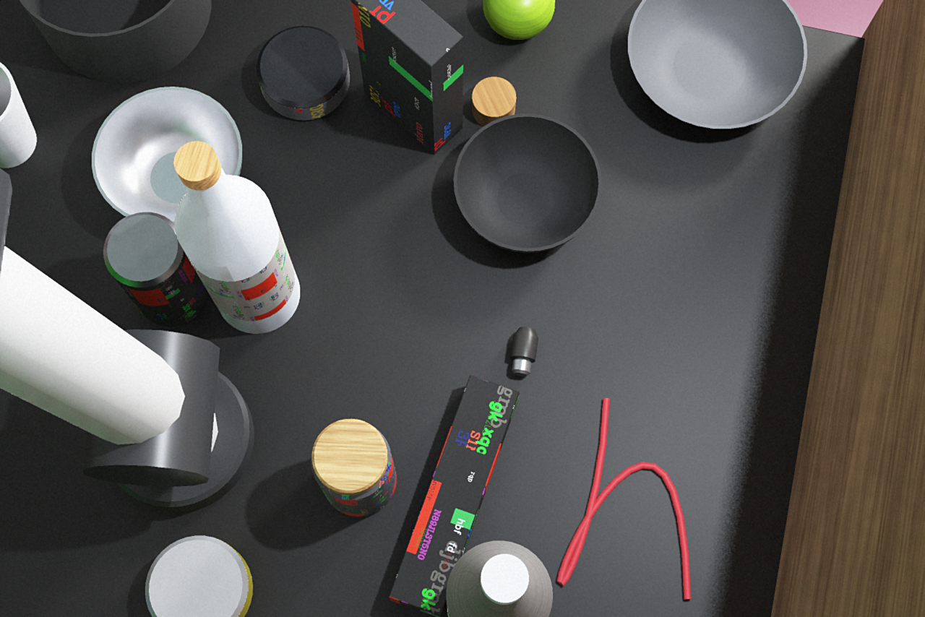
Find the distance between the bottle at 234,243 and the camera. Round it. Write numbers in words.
one hundred centimetres

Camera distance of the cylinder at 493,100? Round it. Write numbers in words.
one hundred twenty-four centimetres

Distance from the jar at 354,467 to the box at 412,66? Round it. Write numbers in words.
thirty-four centimetres

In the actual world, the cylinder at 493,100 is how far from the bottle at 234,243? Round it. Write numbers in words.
thirty-four centimetres

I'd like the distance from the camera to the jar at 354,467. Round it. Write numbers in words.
one hundred four centimetres

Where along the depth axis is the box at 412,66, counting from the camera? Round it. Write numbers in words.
one hundred eleven centimetres

